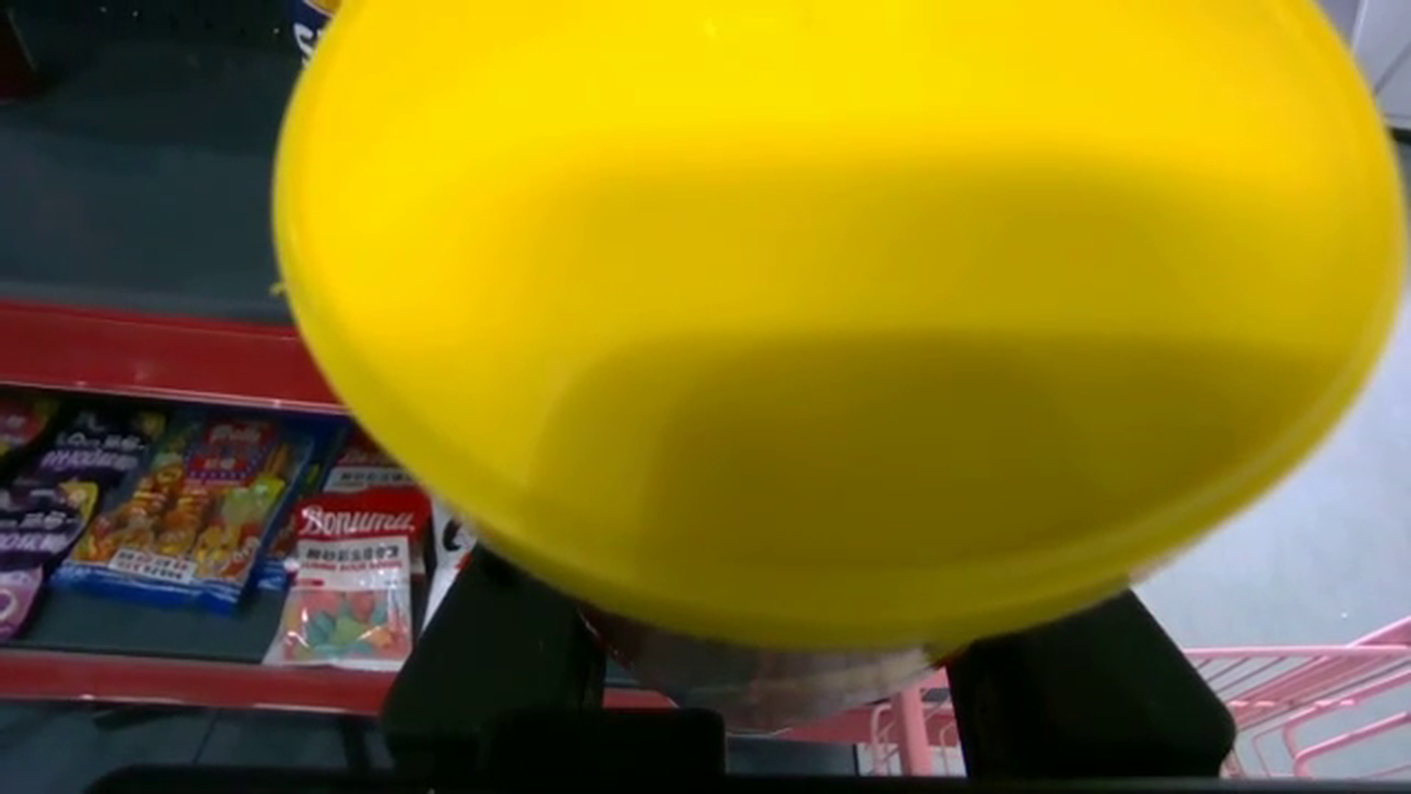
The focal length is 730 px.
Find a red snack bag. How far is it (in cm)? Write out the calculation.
Position in the image: (345, 627)
Endpoints: (336, 665), (360, 492)
Span in the image = √((360 - 336)² + (665 - 492)²) = 175 px
Actual span ≈ 15.9 cm
Depth = focal length × actual span / span in the image = 730 × 15.9 / 175 = 66.3 cm
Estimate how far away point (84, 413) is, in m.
0.776
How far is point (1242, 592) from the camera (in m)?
1.225
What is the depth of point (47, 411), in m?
0.772
